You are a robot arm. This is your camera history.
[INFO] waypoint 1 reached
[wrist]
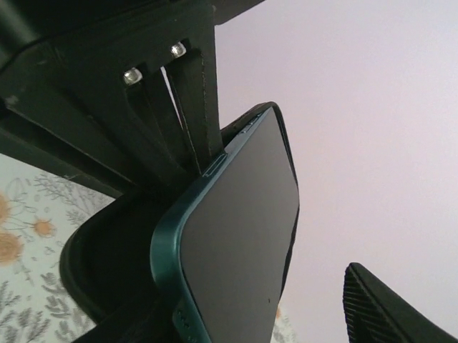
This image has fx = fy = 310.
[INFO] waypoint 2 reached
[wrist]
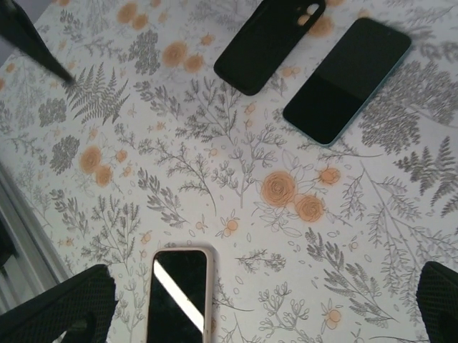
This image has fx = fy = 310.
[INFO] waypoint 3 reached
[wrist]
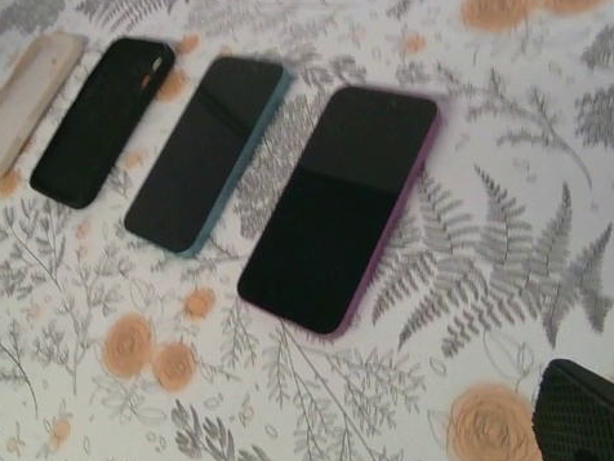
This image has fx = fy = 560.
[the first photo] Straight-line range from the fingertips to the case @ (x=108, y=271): 4.6 centimetres.
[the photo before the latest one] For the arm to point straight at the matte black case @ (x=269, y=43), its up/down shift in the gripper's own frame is 5.6 centimetres up.
